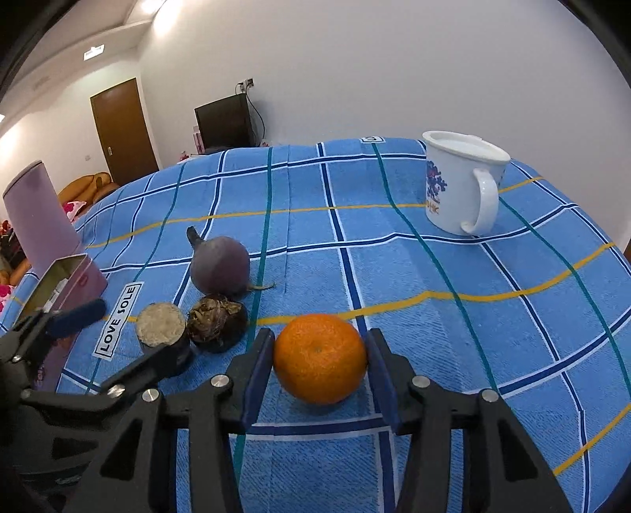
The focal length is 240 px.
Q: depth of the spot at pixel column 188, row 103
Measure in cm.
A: Around 188.1 centimeters.
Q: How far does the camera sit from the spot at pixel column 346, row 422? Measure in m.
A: Maybe 0.111 meters.
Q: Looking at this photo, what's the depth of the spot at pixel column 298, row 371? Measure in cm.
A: 10.0 centimeters or so.
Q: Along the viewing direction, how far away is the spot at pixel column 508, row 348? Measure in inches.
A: Somewhere near 4.9 inches.
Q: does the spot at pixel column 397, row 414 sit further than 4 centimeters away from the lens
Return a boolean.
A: True
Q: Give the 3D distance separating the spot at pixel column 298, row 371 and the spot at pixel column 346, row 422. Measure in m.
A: They're about 0.045 meters apart.
